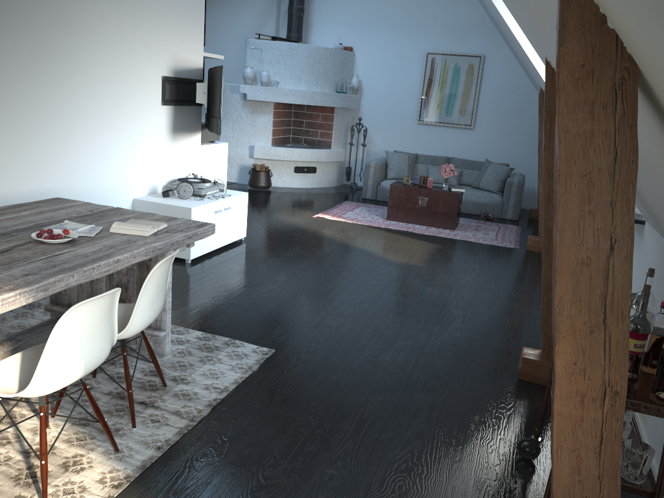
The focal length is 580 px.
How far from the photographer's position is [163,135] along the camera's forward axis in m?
5.42

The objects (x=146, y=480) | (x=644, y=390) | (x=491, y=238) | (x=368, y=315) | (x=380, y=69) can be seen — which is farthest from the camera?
(x=380, y=69)

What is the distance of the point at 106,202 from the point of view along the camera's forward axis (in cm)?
484

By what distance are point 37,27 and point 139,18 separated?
3.63 ft

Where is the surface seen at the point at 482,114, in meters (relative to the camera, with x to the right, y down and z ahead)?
(2.51, -2.24, 9.57)

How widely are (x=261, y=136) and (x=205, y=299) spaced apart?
563 cm

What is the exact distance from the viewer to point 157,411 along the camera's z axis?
278cm

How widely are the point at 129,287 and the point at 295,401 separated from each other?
1177mm

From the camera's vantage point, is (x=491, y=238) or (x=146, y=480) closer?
(x=146, y=480)

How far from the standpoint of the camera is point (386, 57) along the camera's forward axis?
988cm

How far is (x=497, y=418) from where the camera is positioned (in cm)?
301

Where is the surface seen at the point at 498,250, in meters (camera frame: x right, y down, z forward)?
(1.92, 0.02, 6.62)

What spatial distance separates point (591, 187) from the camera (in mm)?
1196

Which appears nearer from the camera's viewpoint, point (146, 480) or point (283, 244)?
point (146, 480)

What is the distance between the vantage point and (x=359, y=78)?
10.1m

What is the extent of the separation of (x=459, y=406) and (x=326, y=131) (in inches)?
294

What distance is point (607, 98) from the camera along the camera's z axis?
3.78 feet

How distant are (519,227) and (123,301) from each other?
612cm

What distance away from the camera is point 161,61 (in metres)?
5.22

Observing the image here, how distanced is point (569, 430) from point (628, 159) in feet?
2.04

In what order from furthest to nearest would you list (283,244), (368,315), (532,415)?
(283,244) → (368,315) → (532,415)

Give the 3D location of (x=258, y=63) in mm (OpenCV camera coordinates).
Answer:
(-1181, -2980, 9225)
